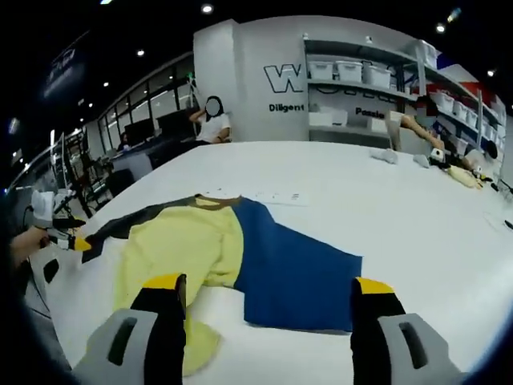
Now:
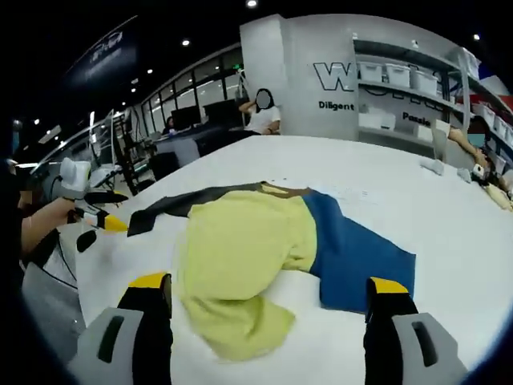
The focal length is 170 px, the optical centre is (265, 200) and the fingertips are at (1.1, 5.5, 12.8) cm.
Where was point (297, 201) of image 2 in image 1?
[227, 212]
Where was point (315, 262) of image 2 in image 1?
[239, 276]
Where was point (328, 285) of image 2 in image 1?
[253, 300]
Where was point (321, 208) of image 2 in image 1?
[250, 216]
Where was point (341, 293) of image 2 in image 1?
[267, 308]
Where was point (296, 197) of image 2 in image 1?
[226, 208]
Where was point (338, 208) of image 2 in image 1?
[269, 214]
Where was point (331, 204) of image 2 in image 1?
[261, 211]
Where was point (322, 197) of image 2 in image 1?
[252, 205]
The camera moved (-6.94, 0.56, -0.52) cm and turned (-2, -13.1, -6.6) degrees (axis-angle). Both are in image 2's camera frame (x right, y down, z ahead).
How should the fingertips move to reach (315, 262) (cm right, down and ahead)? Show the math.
In image 1: (239, 276)
Lens distortion: too large to triangulate
Estimated depth ≈ 22.6 cm
Right of the camera ≈ 7.1 cm
Down from the camera ≈ 8.9 cm
From the fingertips = (right, down, depth) - fingertips = (7.1, 8.9, 22.6) - (1.1, 5.5, 12.8) = (6.0, 3.4, 9.8) cm
Between the fingers? no
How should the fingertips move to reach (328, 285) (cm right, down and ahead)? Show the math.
In image 1: (253, 300)
Lens distortion: too large to triangulate
Estimated depth ≈ 18.9 cm
Right of the camera ≈ 8.0 cm
Down from the camera ≈ 10.9 cm
From the fingertips = (right, down, depth) - fingertips = (8.0, 10.9, 18.9) - (1.1, 5.5, 12.8) = (6.9, 5.4, 6.1) cm
Between the fingers? no
